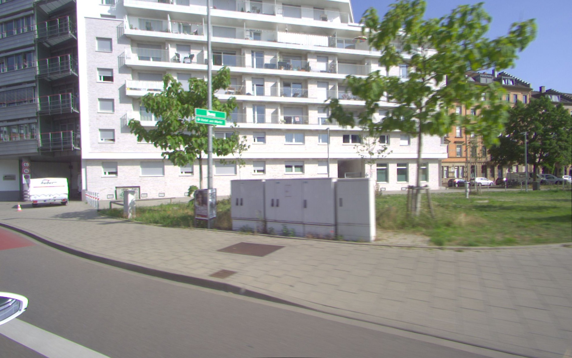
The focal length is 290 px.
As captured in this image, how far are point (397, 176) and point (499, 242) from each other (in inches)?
1216

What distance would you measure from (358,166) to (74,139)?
3180cm

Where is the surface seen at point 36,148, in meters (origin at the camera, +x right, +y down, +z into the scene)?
(-23.73, -3.28, 27.76)

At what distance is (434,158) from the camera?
119 ft

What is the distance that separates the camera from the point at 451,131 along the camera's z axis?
8372mm

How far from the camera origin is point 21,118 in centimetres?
2864

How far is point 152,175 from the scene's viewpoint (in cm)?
2926

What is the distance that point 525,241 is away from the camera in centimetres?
611

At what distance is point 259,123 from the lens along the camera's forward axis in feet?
100

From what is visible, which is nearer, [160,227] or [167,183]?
[160,227]

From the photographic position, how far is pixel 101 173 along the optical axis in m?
28.3

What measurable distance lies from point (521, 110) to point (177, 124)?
152 ft

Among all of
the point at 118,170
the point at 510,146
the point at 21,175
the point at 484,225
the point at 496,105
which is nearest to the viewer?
the point at 496,105

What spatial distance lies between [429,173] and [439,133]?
3292 cm

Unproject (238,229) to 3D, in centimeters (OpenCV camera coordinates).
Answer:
(-138, 124, 835)

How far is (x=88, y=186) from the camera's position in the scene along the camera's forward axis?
28.0 metres

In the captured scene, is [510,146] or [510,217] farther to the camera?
[510,146]

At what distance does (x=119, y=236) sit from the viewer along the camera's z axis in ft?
27.2

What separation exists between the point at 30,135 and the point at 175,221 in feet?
93.5

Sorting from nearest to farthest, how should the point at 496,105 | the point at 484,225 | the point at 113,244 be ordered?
1. the point at 496,105
2. the point at 113,244
3. the point at 484,225

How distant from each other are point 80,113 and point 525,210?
3461 centimetres

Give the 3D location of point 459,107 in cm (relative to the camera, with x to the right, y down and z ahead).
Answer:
(485, -208, 821)

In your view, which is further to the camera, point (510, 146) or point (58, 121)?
point (510, 146)
